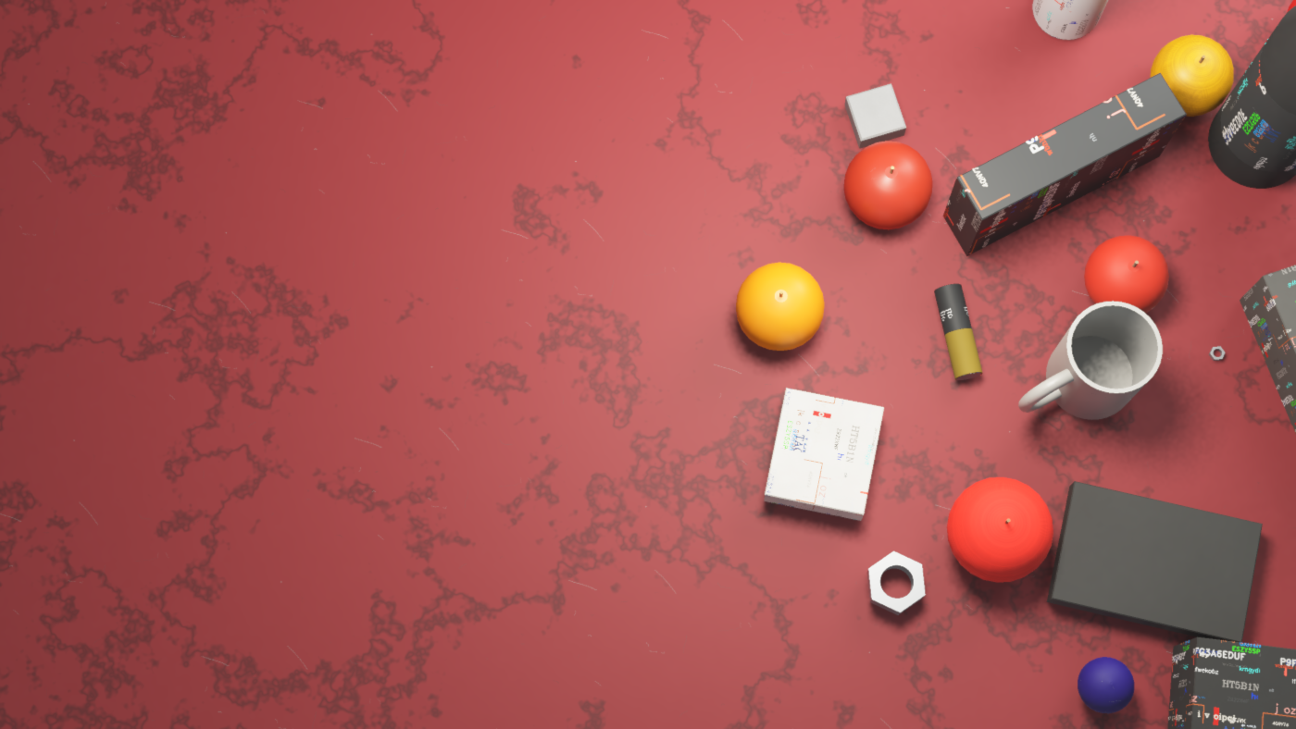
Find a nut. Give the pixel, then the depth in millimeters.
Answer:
(907, 568), 1423 millimeters

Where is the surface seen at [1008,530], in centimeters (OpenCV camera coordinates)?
(25.3, 11.7, 137.7)

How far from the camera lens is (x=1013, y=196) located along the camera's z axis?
4.616ft

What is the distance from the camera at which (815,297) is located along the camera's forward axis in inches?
56.70

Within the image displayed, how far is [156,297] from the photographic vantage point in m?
1.51

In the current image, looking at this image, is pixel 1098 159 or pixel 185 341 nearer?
pixel 1098 159

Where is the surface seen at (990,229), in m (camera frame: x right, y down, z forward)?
(0.252, -0.099, 1.448)

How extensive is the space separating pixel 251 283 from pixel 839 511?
0.48 meters

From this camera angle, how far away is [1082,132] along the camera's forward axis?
141.6 cm

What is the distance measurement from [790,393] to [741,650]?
19.2cm

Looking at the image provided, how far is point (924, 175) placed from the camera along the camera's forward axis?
145.7 cm

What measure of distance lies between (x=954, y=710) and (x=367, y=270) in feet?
1.81

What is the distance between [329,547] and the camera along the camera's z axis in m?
1.46

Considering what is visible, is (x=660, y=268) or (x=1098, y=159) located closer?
(x=1098, y=159)

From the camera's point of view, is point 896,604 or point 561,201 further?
point 561,201

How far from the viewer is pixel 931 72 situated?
153.0 cm

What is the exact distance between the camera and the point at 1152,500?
142.5 cm

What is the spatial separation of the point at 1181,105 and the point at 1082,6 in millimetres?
106

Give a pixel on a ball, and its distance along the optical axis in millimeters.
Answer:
(1105,685), 1380 millimeters
